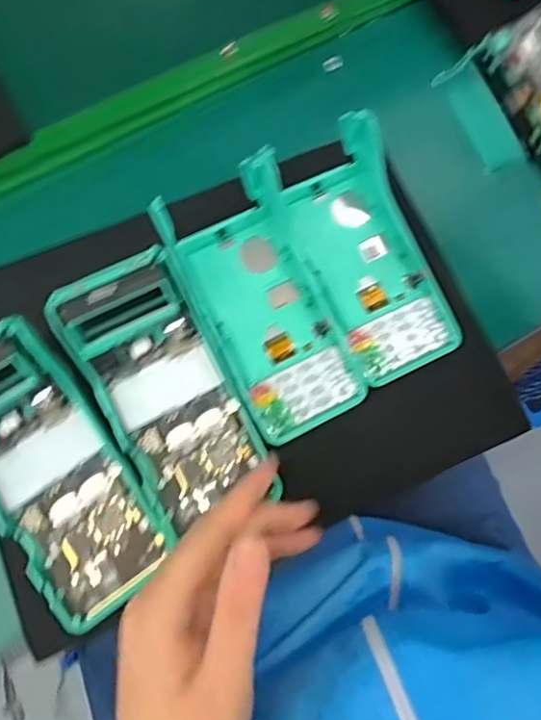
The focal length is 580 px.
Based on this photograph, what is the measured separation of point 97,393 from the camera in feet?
1.180

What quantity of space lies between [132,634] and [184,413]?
0.142 metres

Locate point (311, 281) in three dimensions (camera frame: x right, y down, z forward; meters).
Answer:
(0.027, -0.053, 0.381)

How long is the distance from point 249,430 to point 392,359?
0.353 ft

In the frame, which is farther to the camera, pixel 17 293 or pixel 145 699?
pixel 17 293

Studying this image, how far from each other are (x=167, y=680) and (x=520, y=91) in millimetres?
330

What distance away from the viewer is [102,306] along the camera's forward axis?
331mm

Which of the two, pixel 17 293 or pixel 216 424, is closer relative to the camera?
pixel 216 424

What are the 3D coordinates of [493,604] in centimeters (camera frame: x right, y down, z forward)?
(14.9, 16.3, 39.1)

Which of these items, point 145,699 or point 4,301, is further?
point 4,301

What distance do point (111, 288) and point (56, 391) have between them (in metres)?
0.074

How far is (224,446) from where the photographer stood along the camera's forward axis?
368mm

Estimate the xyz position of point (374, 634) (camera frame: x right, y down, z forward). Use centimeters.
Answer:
(5.0, 13.0, 27.9)

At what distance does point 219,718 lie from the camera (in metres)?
0.248

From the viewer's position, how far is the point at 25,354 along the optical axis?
0.333 meters

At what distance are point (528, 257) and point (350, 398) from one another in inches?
8.64

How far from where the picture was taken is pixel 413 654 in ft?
0.873

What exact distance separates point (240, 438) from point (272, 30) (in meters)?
0.314

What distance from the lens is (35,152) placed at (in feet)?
1.376

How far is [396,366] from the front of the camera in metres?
0.386

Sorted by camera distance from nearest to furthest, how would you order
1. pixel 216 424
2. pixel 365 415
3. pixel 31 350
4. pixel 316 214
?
pixel 31 350 → pixel 216 424 → pixel 316 214 → pixel 365 415

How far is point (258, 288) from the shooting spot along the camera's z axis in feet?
1.307

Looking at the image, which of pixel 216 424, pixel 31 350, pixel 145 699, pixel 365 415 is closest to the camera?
pixel 145 699
